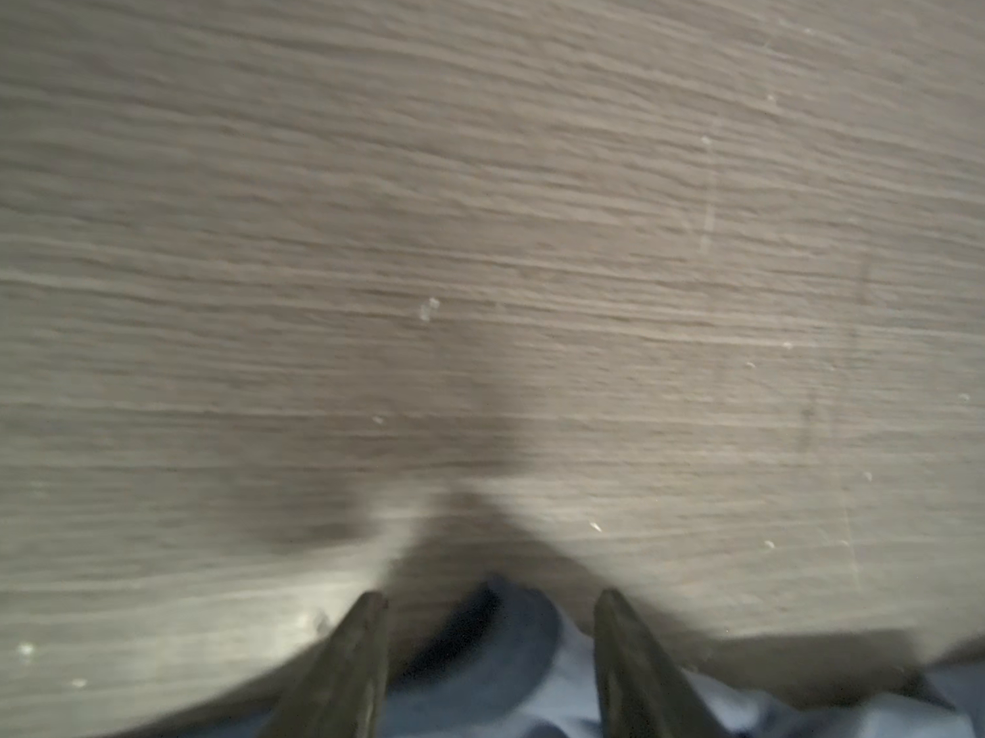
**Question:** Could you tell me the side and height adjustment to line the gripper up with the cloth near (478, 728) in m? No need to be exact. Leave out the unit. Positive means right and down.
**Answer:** +0.00, +0.04

